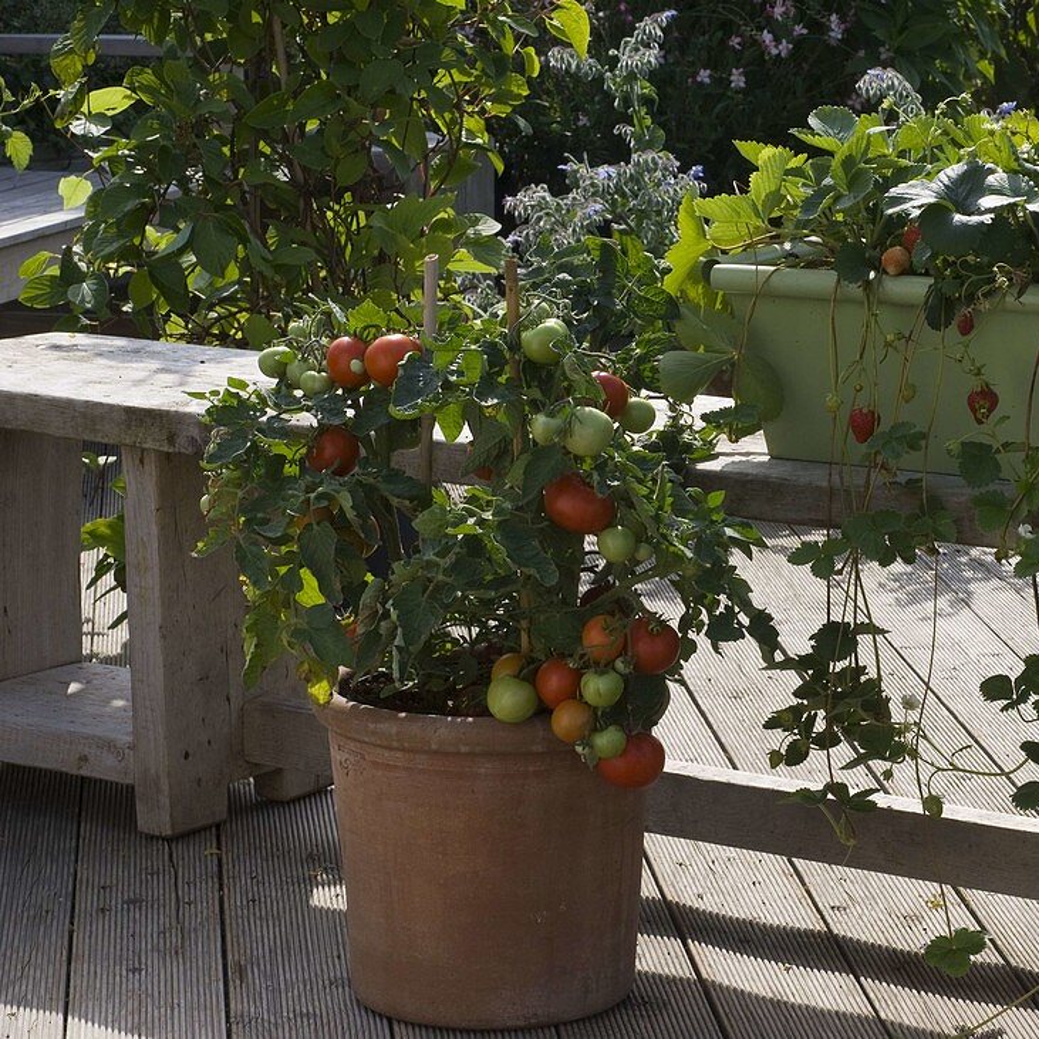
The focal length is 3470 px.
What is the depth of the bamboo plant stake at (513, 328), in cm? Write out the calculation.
Edge pixels: (509, 258), (521, 452)
True size ≈ 19.2 cm
Size in the image = √((521 − 509)² + (452 − 258)²) = 194 px
Depth = focal length × true size ÷ size in the image = 3470 × 19.2 ÷ 194 = 343.4 cm
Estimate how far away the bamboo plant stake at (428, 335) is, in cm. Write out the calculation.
Edge pixels: (431, 255), (423, 482)
True size ≈ 23.9 cm
Size in the image = √((431 − 423)² + (482 − 255)²) = 227 px
Depth = focal length × true size ÷ size in the image = 3470 × 23.9 ÷ 227 = 365.3 cm
